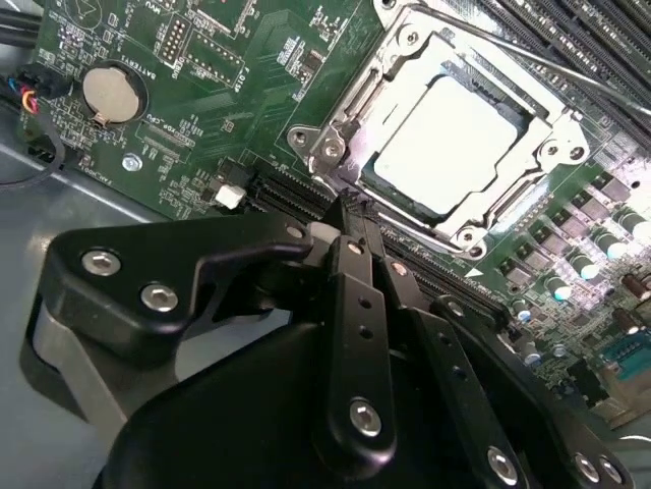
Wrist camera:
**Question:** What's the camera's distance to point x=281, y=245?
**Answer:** 0.104 m.

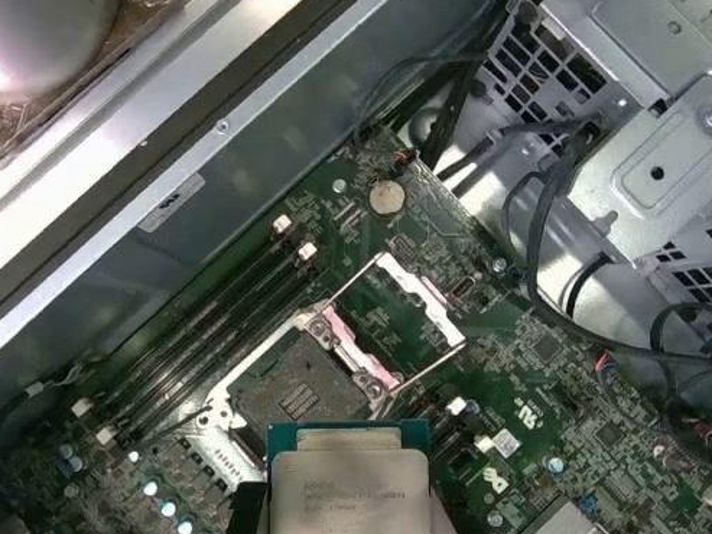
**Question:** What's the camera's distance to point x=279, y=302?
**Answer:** 0.319 m.

